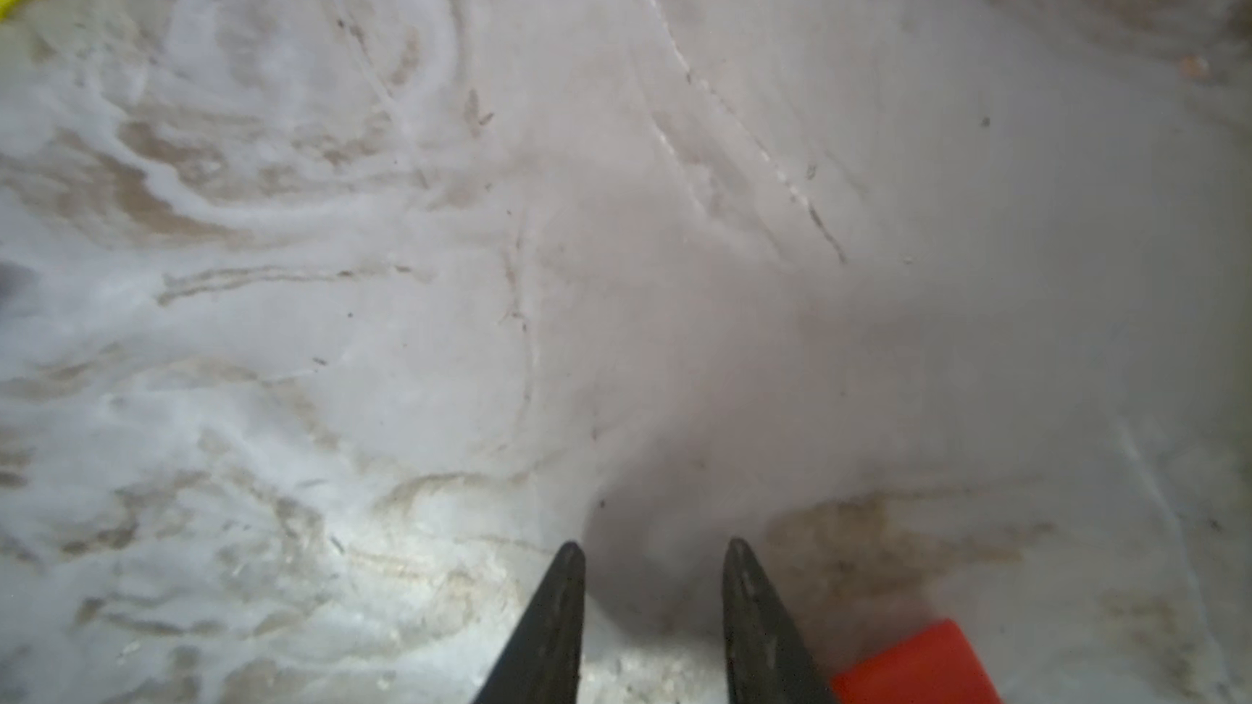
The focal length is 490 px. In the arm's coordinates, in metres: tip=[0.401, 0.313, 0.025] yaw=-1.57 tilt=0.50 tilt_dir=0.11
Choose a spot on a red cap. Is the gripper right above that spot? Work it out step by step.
Red cap: pixel (914, 679)
Where the gripper would land: (650, 554)
Error right in the image ≈ 0.050 m
Error up in the image ≈ -0.019 m
Image right, in the arm's axes = (cos(yaw), sin(yaw)) = (cos(-1.57), sin(-1.57)) = (0.001, -1.000)
Image up, in the arm's axes = (-sin(yaw), cos(yaw)) = (1.000, 0.001)
Move = error right · image right + error up · image up = 0.050 · (0.001, -1.000) + (-0.019) · (1.000, 0.001) = (-0.019, -0.050) m
Goal = tip + move = (0.401, 0.313) + (-0.019, -0.050) = (0.382, 0.263) m
Length of the move = √((-0.019)² + (-0.050)²) = 0.053 m
Lined up (within 0.02 m)? 0.053 ≥ 0.02, so no
